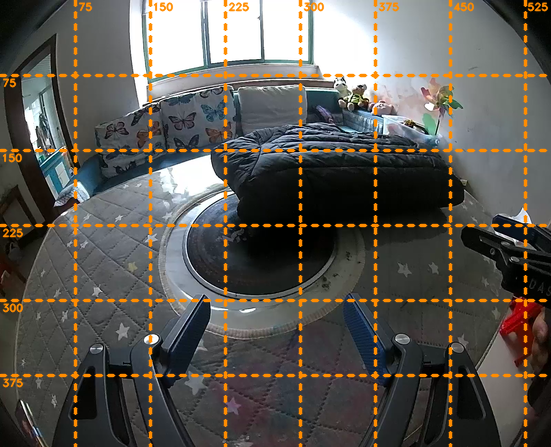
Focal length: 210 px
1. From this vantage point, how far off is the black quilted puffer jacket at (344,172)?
1.0 ft
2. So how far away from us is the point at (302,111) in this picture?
6.0 ft
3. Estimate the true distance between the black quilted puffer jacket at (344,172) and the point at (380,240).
0.4 ft
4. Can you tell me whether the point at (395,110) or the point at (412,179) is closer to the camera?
the point at (412,179)
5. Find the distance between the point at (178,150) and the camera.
5.5 ft
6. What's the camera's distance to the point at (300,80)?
6.5 ft
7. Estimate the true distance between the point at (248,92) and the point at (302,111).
1.9 ft
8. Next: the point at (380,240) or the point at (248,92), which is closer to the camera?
the point at (380,240)
